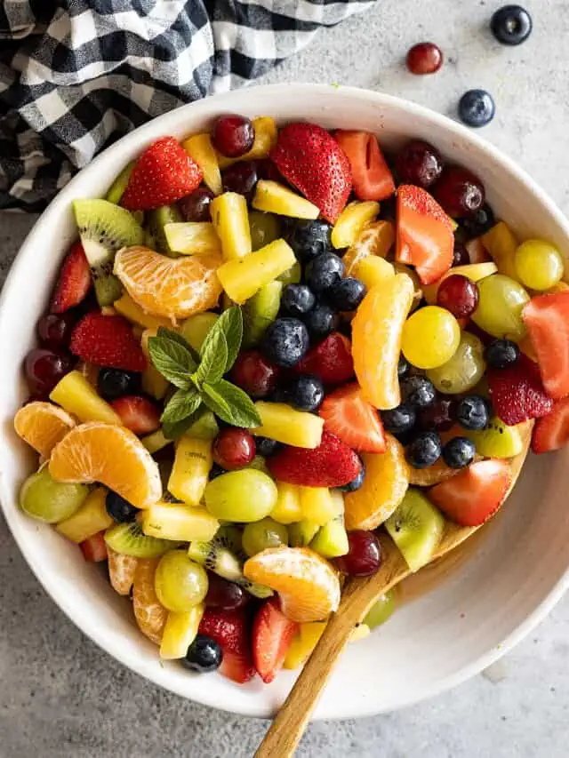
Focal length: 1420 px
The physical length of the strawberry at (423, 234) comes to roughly 1.5 inches.
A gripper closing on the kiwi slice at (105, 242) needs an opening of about 0.9 inches.
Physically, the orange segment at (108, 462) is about 1.6 inches in length.
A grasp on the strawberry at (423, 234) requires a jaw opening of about 0.9 inches.
